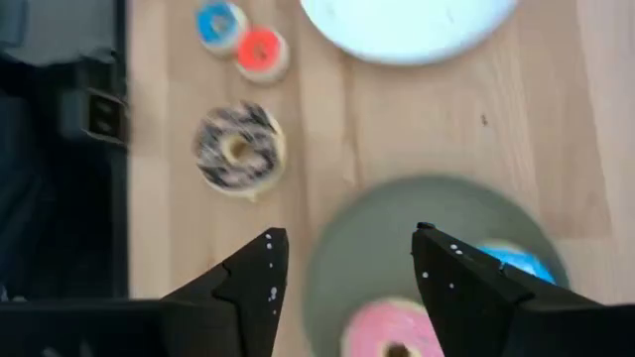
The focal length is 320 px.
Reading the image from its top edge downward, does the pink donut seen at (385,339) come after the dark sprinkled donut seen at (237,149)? yes
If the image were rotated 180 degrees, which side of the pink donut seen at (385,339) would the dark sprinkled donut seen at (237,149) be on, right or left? right
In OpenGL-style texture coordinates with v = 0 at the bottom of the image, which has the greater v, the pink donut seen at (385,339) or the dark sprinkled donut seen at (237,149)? the dark sprinkled donut
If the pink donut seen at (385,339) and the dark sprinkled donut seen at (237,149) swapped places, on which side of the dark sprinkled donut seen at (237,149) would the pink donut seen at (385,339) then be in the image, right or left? left
